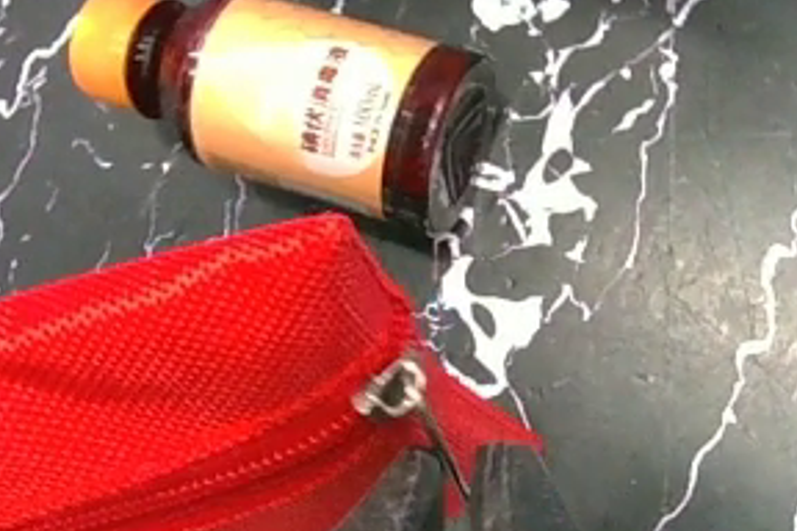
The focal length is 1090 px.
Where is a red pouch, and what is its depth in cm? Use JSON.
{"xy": [81, 466], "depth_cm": 15.2}
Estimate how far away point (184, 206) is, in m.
0.29
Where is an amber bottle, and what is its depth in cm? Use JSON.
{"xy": [369, 120], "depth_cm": 23.7}
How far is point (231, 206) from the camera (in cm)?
28.8
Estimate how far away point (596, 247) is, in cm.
27.1
